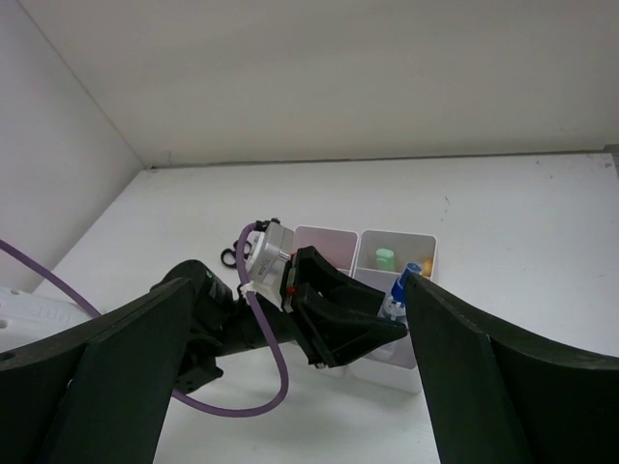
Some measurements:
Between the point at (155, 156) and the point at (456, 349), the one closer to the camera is the point at (456, 349).
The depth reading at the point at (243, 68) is 78 centimeters.
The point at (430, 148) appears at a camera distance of 78 centimeters.
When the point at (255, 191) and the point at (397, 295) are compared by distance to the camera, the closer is the point at (397, 295).
